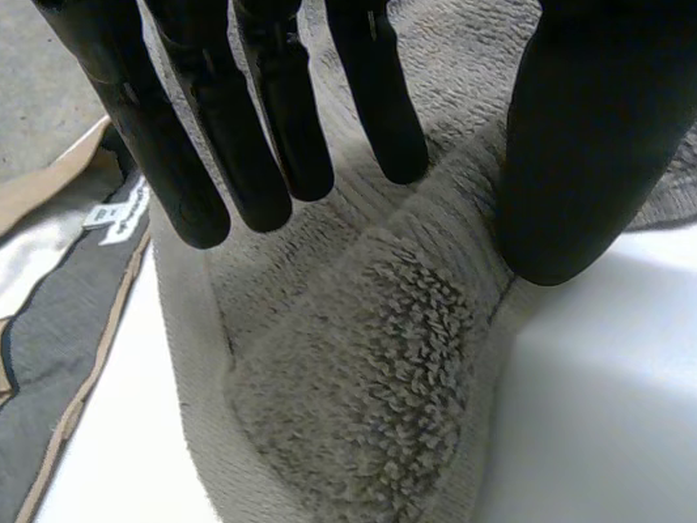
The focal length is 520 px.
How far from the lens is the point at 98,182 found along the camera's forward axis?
304mm

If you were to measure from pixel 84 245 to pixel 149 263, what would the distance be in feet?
0.159

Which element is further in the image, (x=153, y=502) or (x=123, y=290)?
(x=123, y=290)

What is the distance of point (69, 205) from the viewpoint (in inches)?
10.91

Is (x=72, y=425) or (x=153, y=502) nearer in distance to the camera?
(x=153, y=502)

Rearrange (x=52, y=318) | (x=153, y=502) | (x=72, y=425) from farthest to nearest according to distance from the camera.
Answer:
(x=52, y=318)
(x=72, y=425)
(x=153, y=502)

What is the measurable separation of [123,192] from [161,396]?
0.554ft

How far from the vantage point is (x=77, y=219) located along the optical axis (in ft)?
0.895

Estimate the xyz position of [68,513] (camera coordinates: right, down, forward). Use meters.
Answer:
(-0.080, 0.072, 0.146)

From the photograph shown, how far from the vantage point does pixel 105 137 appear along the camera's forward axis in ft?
0.982

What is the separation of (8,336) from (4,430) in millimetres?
42

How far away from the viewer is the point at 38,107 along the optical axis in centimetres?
53.9

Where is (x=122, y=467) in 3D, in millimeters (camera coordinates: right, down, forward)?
(-66, 60, 149)

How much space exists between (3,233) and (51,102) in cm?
37.3

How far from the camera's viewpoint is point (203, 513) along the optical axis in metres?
0.129

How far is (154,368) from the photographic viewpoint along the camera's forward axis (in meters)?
0.174

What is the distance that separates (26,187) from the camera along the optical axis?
0.276m

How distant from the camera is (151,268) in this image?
0.225 metres

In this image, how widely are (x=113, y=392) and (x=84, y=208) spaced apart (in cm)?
14.5

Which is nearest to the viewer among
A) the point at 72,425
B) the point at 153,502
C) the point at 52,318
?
the point at 153,502

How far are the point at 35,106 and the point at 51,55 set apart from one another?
57 millimetres

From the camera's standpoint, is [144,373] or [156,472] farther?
[144,373]

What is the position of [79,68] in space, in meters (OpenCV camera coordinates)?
(-0.295, -0.211, 0.556)
